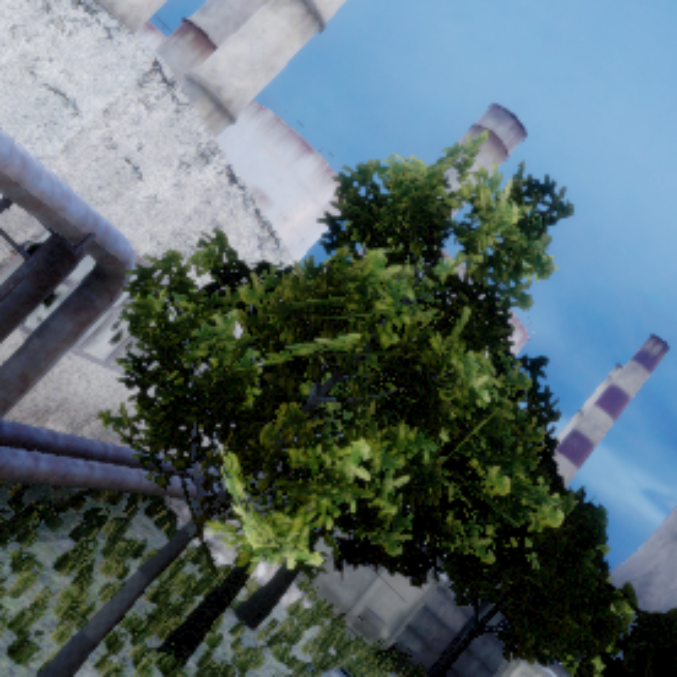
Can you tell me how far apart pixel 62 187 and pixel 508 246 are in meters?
6.19

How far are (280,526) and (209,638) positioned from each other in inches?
322

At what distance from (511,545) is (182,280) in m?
8.94

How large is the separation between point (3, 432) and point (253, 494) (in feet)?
24.3

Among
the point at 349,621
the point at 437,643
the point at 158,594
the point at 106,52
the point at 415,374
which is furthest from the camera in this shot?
the point at 437,643

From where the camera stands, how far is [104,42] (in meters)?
13.7

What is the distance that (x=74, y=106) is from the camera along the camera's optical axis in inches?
532

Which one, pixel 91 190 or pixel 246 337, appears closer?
pixel 246 337

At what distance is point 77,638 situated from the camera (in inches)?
433

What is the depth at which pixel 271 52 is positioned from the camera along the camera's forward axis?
35.7m

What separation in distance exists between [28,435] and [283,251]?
8771 mm

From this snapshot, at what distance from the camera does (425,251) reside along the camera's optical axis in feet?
39.5

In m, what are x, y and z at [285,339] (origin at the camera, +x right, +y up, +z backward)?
(-0.66, 0.01, -11.23)

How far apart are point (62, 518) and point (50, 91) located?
357 inches

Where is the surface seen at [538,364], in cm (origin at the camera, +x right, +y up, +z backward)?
(535, -64, -2014)

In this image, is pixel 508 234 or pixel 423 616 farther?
pixel 423 616

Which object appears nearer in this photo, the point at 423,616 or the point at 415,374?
the point at 415,374

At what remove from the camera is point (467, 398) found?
10.9 meters

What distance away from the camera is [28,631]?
11910 mm

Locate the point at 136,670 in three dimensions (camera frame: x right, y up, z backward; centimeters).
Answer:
(-329, -559, -1420)

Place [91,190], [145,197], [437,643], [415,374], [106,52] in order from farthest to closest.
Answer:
[437,643] > [145,197] > [91,190] > [106,52] > [415,374]

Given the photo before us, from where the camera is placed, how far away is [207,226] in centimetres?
1854

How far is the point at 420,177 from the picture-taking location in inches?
411
